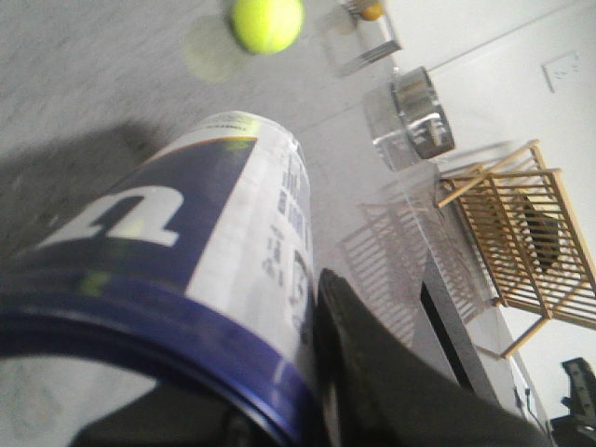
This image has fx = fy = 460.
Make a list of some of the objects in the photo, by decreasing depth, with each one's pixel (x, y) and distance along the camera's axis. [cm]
- white wall outlet: [561, 71], 123.4 cm
- yellow tennis ball: [262, 26], 43.0 cm

